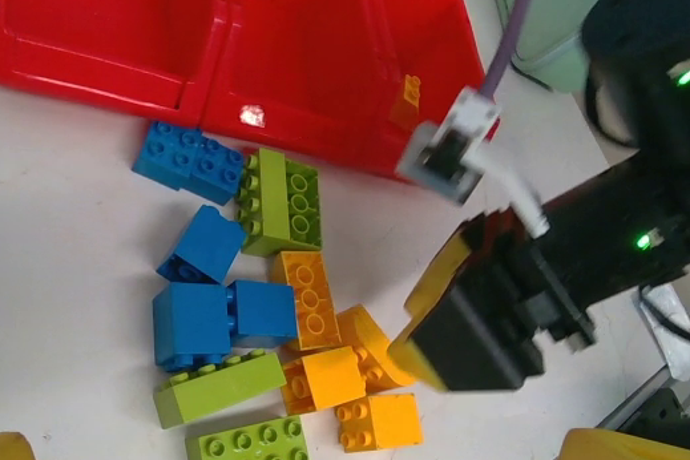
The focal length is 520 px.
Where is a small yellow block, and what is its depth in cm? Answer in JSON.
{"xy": [375, 423], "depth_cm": 31.1}
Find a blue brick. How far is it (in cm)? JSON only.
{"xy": [204, 254], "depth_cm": 29.0}
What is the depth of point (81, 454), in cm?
25.2
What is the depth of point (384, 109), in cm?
36.9
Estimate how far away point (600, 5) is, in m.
0.20
